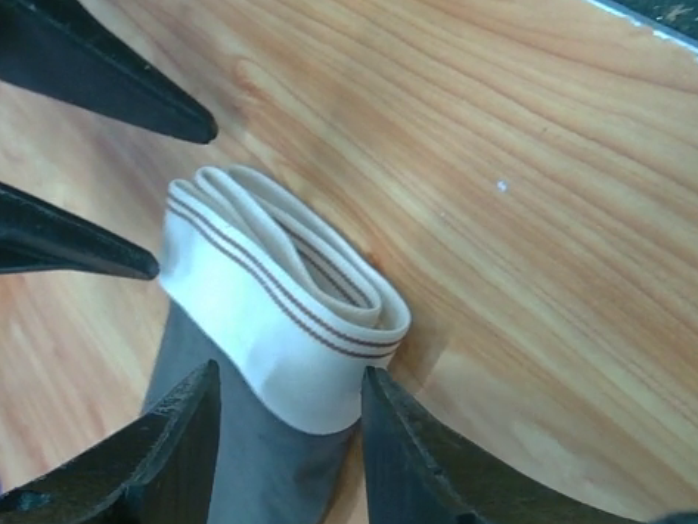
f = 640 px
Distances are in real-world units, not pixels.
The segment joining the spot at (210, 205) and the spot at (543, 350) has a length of 9cm.
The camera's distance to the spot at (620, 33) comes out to 12cm.
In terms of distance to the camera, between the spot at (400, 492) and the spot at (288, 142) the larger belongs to the spot at (288, 142).
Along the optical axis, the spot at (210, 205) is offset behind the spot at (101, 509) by 10cm.
